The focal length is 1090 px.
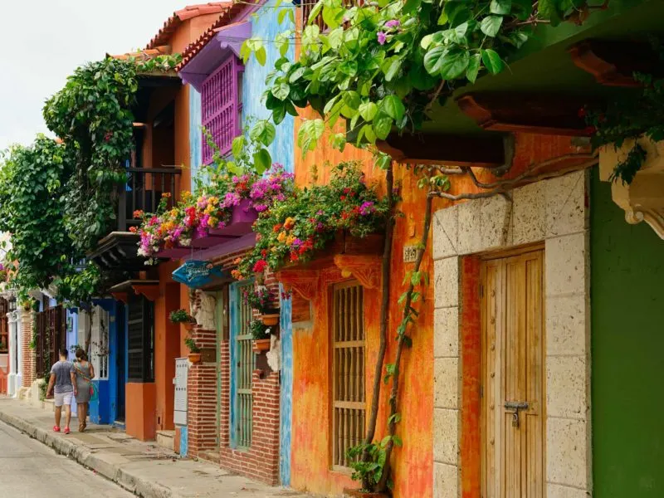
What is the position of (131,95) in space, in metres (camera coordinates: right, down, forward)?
(-3.31, -2.52, 17.91)

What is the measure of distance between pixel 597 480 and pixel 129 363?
14932mm

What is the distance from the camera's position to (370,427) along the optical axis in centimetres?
1010

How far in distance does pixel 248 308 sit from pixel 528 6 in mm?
9902

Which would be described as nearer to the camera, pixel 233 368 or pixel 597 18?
pixel 597 18

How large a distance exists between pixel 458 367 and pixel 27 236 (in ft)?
49.9

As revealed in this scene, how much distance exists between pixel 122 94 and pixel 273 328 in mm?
6548

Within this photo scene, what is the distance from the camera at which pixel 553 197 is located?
7.49m

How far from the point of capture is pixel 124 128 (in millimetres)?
17922

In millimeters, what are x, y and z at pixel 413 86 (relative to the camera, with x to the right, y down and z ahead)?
(453, -900, 6023)

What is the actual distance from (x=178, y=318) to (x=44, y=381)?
1557 centimetres

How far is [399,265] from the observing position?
9.95 meters

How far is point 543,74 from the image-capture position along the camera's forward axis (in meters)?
6.21

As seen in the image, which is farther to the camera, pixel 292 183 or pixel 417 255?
pixel 292 183

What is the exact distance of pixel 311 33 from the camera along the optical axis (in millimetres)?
6855

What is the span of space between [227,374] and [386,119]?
976cm

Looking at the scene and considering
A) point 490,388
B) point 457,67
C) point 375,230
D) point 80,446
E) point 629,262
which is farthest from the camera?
point 80,446

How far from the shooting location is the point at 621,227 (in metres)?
6.83

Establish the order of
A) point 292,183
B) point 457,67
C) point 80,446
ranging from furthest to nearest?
point 80,446, point 292,183, point 457,67

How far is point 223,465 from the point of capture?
14617 millimetres

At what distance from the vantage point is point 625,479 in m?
6.70

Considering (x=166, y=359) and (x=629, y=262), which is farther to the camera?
(x=166, y=359)

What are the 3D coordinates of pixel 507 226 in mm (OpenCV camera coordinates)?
(1311, -170, 8109)
